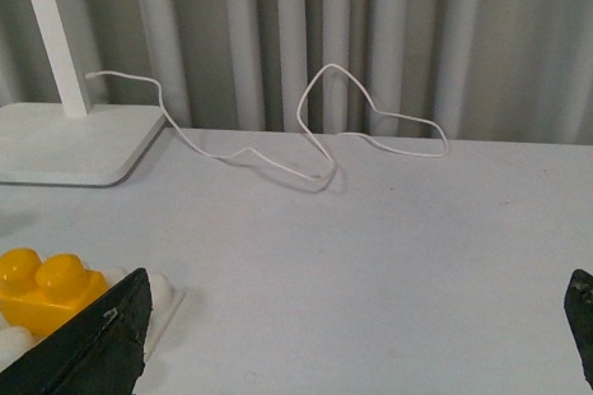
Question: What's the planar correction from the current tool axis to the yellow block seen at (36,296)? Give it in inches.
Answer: 6.7 inches to the left / 5.7 inches down

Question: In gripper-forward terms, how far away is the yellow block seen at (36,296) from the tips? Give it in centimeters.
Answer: ~14.4 centimeters

